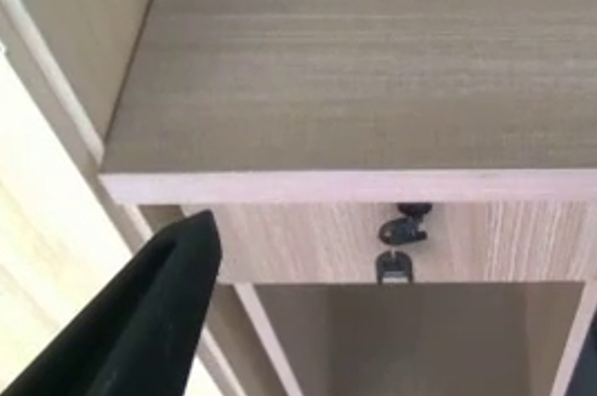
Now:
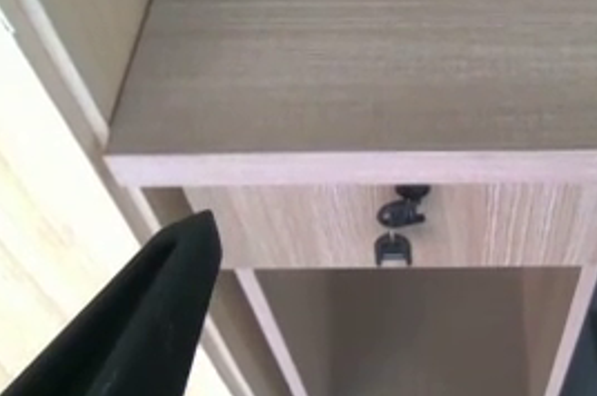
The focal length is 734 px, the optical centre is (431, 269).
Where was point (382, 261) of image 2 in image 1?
[383, 277]
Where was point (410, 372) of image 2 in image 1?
[412, 380]
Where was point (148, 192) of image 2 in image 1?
[145, 210]
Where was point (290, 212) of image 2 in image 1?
[290, 229]
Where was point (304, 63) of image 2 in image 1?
[304, 77]
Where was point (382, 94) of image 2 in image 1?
[383, 110]
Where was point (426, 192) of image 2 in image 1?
[428, 210]
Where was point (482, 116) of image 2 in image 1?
[486, 133]
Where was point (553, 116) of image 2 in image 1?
[559, 133]
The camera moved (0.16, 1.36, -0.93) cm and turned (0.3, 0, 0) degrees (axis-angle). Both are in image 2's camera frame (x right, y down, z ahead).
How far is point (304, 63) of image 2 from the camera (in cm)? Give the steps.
In image 1: (304, 77)
Lens distortion: small
With the camera's turn undone = (304, 77) rotated by (-0.3, 0, 0) degrees = (304, 81)
Shift in y = 81 - 63 = 18 px
Pixels from centre = 81 - 269 = -188 px
Depth = (focal length * move down - pixels from centre * move ahead) / shift = (734 * 1.36 - (-188) * (-0.93)) / 18 = (998.24 - 174.84) / 18 = 823.4 / 18 = 45.7 cm
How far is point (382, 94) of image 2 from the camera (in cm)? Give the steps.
In image 1: (383, 110)
Lens distortion: small
With the camera's turn undone = (383, 110) rotated by (-0.3, 0, 0) degrees = (383, 114)
Shift in y = 114 - 94 = 20 px
Pixels from centre = 114 - 269 = -155 px
Depth = (focal length * move down - pixels from centre * move ahead) / shift = (734 * 1.36 - (-155) * (-0.93)) / 20 = (998.24 - 144.15) / 20 = 854.09 / 20 = 42.7 cm
